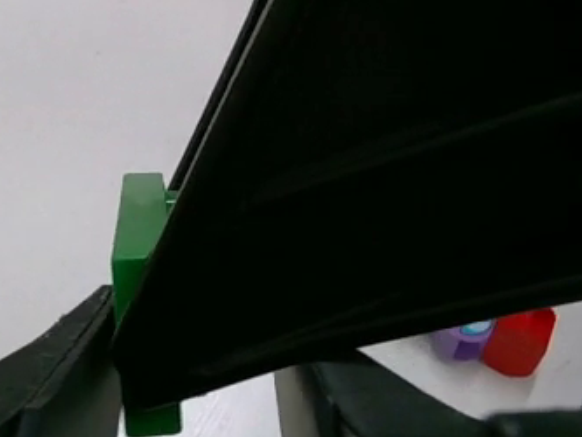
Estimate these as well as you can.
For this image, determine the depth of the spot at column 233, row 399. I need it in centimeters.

about 49.0 cm

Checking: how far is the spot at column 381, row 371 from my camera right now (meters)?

about 0.097 m

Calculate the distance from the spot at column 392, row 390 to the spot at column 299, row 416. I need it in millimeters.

about 14 mm

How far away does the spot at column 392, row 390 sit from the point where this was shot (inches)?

about 3.5 in

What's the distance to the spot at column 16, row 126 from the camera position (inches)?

about 23.6 in

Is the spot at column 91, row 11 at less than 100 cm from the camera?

yes

